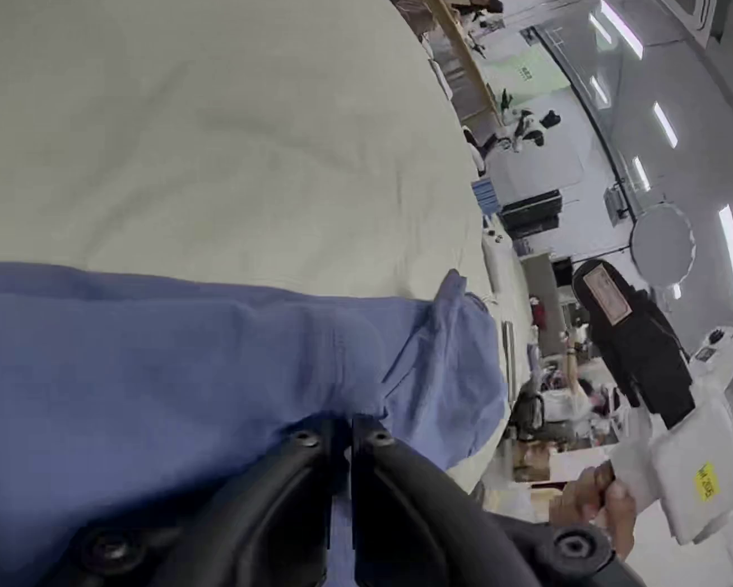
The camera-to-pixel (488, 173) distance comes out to 452 centimetres.
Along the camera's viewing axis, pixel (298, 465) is 8 centimetres out.
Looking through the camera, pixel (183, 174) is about 9 centimetres away.
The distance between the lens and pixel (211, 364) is 8 centimetres.
